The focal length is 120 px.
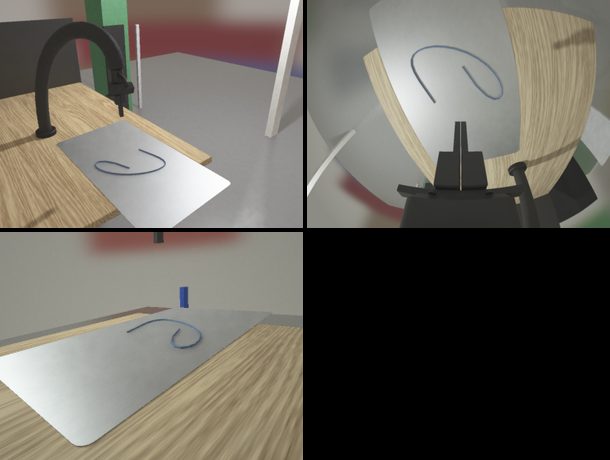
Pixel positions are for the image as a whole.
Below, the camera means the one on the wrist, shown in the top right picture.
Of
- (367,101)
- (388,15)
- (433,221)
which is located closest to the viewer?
(433,221)

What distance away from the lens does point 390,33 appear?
238 mm

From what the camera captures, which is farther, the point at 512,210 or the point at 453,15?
the point at 453,15

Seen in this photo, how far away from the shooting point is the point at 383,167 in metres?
2.001

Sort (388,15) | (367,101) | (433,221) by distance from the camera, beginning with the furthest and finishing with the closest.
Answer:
(367,101) > (388,15) > (433,221)

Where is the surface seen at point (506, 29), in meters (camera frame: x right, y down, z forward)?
(0.117, -0.208, 0.229)

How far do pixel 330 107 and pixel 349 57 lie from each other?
1.286 metres

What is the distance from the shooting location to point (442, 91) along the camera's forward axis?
1.047 ft

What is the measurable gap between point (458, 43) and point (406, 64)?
14.7 centimetres

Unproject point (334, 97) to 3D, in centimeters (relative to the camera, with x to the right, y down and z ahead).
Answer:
(-212.5, -27.2, 126.5)

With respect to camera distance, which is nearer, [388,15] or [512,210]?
[512,210]

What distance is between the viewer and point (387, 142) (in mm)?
1603

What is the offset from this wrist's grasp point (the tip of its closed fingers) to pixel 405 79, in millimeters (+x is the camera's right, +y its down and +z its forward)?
(-151, -110, 164)

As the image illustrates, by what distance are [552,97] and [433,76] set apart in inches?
14.78

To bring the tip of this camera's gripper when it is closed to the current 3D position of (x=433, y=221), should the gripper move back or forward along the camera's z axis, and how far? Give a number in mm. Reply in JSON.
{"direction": "back", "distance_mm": 98}

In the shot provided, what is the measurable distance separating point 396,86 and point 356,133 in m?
2.123

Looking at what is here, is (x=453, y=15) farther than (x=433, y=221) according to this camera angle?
Yes

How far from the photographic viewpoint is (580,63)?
0.235 metres

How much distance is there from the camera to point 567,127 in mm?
360

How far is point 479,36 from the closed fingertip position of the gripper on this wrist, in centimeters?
23.1

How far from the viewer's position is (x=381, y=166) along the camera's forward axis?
2.000m

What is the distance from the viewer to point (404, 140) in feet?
1.368

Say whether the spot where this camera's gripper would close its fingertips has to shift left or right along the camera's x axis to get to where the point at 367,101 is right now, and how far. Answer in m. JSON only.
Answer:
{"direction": "left", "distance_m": 1.207}

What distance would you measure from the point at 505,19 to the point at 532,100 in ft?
0.790

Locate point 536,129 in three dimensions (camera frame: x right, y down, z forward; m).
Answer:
(0.280, 0.055, 0.368)

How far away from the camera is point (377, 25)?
0.728 feet

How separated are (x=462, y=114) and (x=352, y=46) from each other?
1.661 metres
